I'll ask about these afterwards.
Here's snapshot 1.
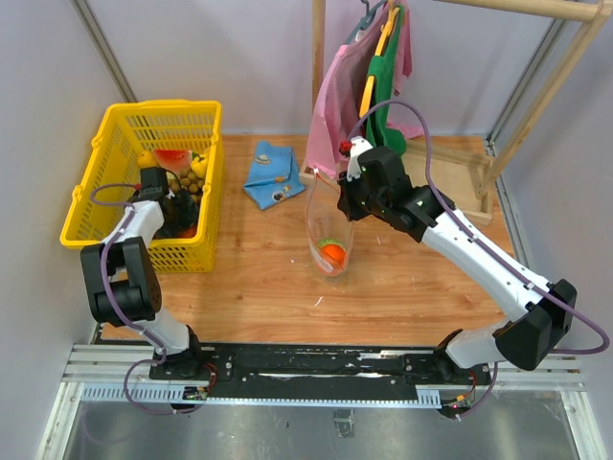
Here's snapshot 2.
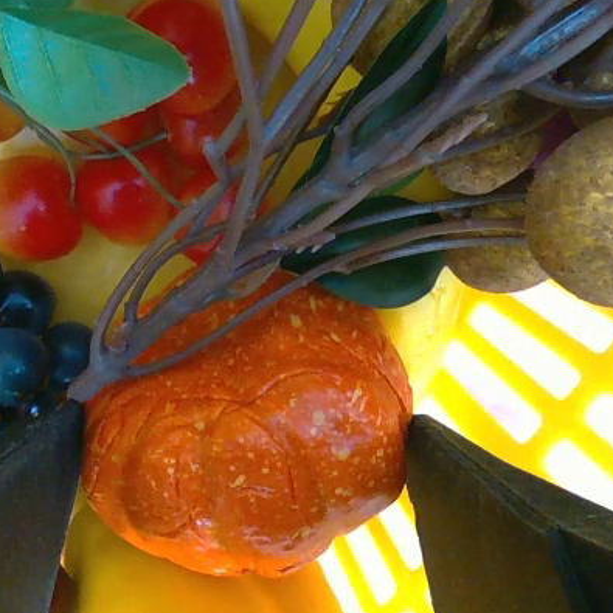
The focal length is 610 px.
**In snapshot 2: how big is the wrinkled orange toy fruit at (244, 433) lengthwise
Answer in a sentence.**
Taking its longest dimension, the wrinkled orange toy fruit at (244, 433) measures about 7.2 cm.

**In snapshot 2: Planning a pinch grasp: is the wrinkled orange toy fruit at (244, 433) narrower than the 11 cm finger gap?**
Yes.

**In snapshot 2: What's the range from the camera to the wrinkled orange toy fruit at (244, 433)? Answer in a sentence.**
The wrinkled orange toy fruit at (244, 433) is at a depth of 11.5 cm.

